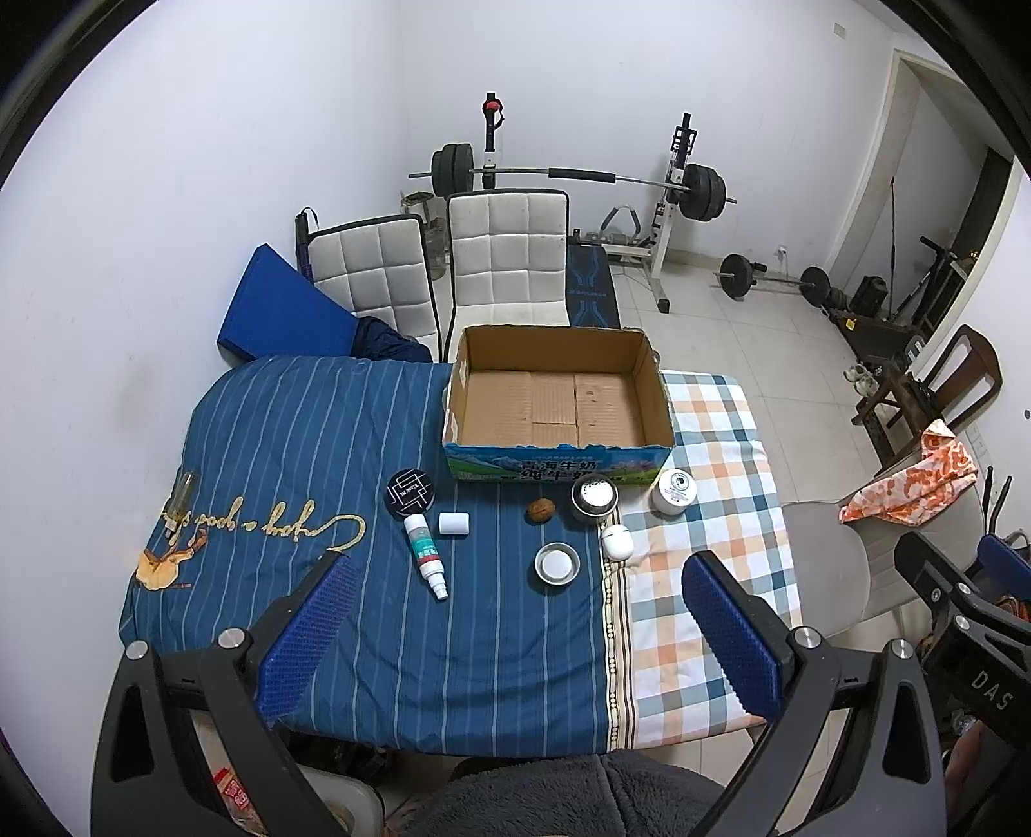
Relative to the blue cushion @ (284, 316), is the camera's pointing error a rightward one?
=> yes
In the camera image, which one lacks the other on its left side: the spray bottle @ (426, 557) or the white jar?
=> the spray bottle
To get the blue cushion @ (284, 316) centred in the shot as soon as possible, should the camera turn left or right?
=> left
